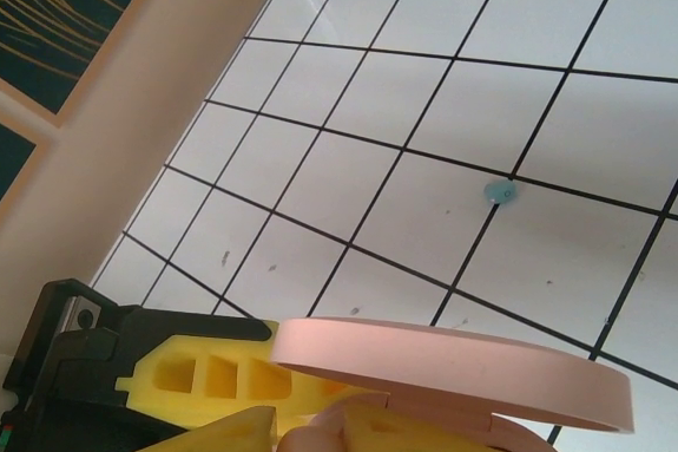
Q1. Moving the lid the greatest distance sideways to touch a side border, which border, left or right, would it touch?
A1. left

Q2. Sliding the lid straight sideways out of the frame, which way is the longer trip, left or right?
A2. left

Q3. If the two were slid sideways, each keeping its distance from the camera, until they overlapped in the picture, which of the lid or the tiny teal earbud seen at x=499, y=191 would be on top?
A3. the lid

